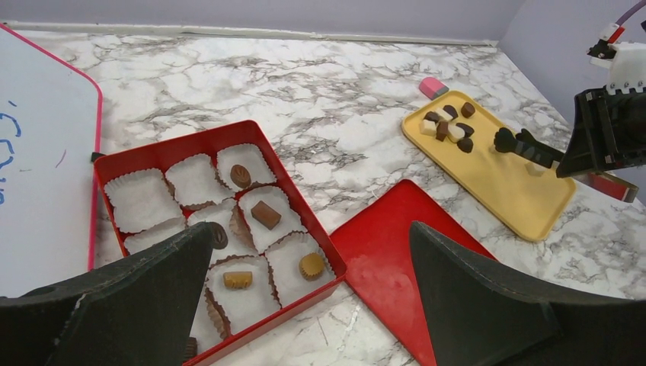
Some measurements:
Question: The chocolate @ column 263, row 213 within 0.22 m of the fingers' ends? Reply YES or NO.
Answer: NO

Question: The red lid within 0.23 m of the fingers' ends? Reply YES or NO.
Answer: NO

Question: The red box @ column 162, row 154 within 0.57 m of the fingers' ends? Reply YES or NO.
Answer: YES

